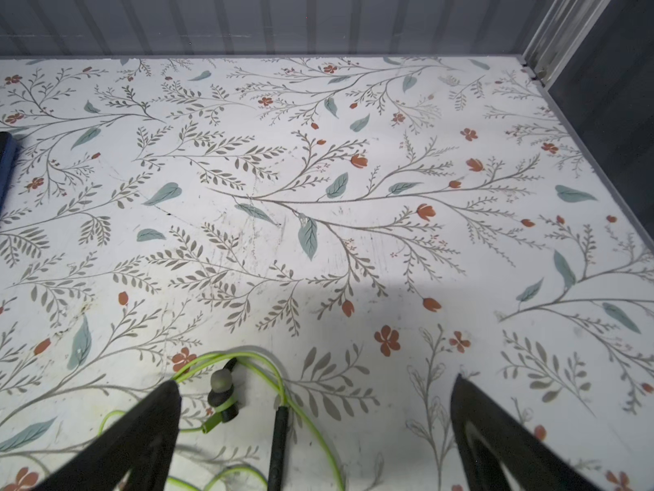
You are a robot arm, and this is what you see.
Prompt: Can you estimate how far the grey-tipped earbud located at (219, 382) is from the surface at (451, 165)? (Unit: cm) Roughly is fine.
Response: Just about 24 cm.

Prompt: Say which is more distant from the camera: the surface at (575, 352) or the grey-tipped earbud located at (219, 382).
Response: It's the surface at (575, 352).

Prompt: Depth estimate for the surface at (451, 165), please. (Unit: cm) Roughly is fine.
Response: 25 cm from the camera.

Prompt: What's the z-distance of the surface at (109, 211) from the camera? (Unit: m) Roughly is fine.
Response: 0.22 m, roughly.

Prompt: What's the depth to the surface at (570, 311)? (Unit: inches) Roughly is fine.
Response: Roughly 7 in from the viewpoint.

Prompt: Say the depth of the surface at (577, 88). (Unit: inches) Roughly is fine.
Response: The surface at (577, 88) sits about 13 in away.

